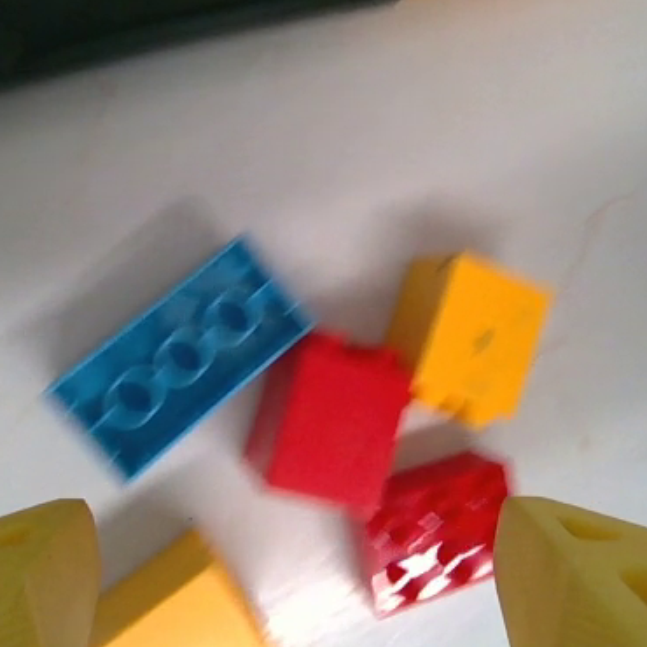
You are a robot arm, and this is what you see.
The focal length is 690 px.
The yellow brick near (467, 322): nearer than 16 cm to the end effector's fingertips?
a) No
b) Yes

b

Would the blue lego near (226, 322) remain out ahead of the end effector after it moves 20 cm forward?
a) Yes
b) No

b

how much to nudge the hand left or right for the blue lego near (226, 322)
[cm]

Left by 1.7 cm

